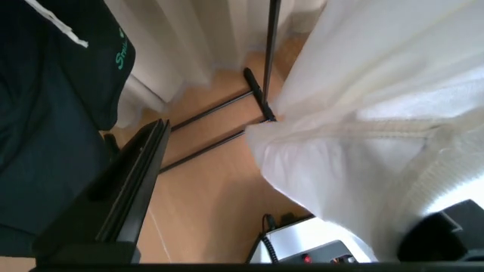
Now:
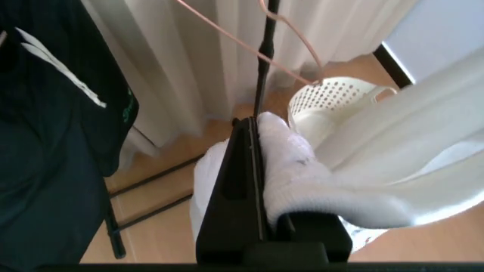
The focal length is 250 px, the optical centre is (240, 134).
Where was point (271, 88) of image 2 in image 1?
[287, 33]
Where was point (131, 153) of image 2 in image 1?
[138, 109]
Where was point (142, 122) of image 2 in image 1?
[147, 76]
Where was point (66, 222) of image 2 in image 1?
[62, 178]
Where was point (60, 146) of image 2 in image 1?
[37, 93]
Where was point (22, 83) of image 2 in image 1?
out of view
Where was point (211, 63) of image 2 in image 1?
[215, 0]
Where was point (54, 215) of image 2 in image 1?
[46, 171]
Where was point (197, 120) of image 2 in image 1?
[205, 71]
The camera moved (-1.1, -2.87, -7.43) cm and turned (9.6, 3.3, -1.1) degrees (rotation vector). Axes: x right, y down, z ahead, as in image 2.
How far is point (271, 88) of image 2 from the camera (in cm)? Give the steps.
Same point in image 1: (287, 33)
Lens distortion: small
Corrected for the turn = (287, 33) rotated by (-9.6, -3.3, 1.1) degrees = (272, 80)
Disparity in y = 80 - 88 = -8 px, too small to triangulate
Estimated depth ≈ 136.7 cm
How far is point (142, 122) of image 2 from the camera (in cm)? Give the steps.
Same point in image 1: (147, 76)
Lens distortion: small
Corrected for the turn = (147, 76) rotated by (-9.6, -3.3, 1.1) degrees = (134, 116)
Disparity in x = 134 - 142 = -8 px, too small to triangulate
Estimated depth ≈ 100.2 cm
